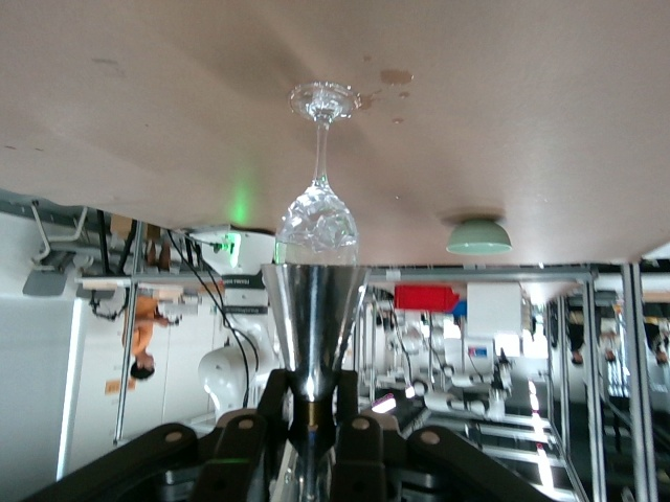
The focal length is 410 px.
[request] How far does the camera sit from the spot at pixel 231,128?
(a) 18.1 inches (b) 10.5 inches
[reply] a
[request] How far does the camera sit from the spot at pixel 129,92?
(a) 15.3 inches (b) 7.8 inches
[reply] a
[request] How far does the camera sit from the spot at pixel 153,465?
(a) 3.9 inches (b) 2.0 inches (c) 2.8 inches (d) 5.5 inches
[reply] a
